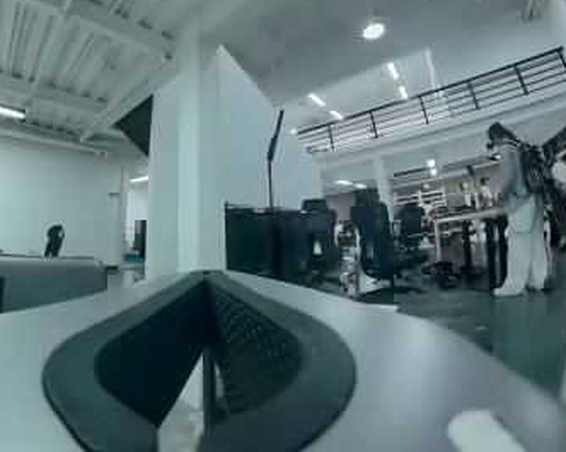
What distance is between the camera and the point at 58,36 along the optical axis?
1.257 metres

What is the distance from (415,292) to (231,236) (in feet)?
6.510

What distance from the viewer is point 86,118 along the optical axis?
284.8 centimetres

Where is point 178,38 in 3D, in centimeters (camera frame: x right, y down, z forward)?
(-83.2, -157.7, 166.2)

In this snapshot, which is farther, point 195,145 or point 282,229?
point 282,229

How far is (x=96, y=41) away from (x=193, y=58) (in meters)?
1.099

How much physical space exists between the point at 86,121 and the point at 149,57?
2052 mm

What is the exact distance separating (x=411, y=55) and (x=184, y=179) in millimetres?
6911

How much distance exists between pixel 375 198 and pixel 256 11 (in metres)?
1.871

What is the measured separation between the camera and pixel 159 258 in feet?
6.996

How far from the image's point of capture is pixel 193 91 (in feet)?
4.922

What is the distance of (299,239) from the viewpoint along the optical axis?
291.7 centimetres

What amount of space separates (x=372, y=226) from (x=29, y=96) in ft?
12.859

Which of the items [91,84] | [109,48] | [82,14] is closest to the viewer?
[82,14]

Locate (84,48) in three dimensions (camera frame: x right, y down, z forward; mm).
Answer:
(-1798, -1579, 1509)

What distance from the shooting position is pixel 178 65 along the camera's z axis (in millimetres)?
1809

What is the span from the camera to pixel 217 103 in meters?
1.644

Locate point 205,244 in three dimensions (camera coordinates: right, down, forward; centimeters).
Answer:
(-45.6, 12.5, 153.5)

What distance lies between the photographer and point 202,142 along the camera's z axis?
4.957 ft

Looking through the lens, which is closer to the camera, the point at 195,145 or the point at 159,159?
the point at 195,145

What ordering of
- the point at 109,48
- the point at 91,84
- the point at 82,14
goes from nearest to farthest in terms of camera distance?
1. the point at 82,14
2. the point at 109,48
3. the point at 91,84

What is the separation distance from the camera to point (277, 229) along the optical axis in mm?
2694

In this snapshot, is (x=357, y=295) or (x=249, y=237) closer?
(x=357, y=295)
